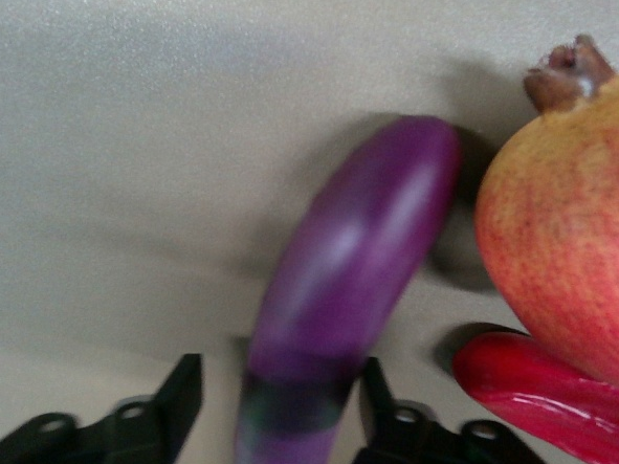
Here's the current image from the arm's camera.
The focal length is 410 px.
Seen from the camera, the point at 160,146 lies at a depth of 14 cm.
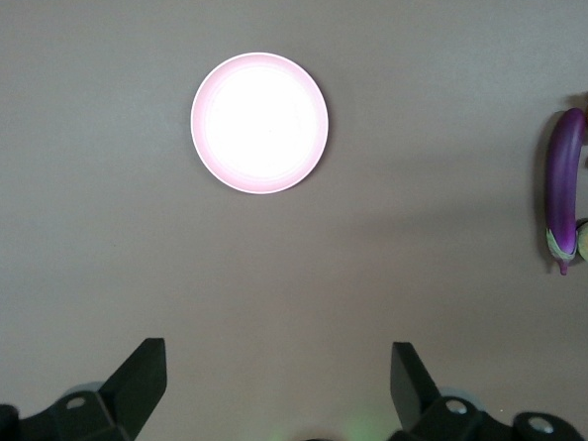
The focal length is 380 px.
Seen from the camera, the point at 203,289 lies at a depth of 63 cm.
